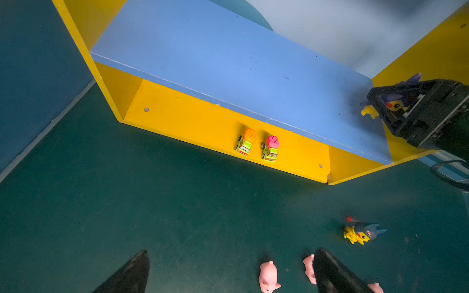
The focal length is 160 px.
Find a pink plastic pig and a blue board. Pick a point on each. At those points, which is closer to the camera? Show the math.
Pink plastic pig: at (267, 277), depth ≈ 28.2 cm
Blue board: at (186, 45), depth ≈ 24.7 cm
Comparison: 24.7 < 28.2
Closer: blue board
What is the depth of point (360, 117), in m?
0.310
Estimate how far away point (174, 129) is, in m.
0.334
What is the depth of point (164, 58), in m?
0.227
